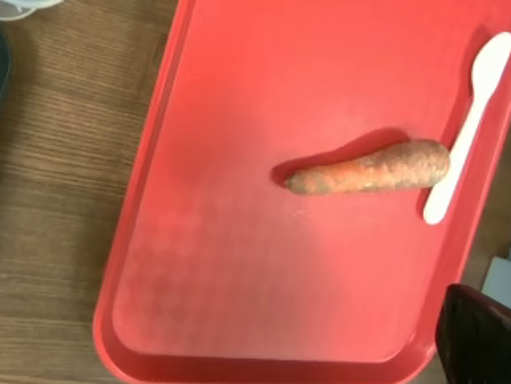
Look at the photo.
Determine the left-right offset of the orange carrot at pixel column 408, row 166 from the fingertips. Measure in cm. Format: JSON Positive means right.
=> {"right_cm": 14.9}
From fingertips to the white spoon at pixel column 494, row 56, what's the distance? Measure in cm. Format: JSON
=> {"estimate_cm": 39.1}
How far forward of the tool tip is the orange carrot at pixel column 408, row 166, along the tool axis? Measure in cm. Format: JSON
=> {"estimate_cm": 23.7}
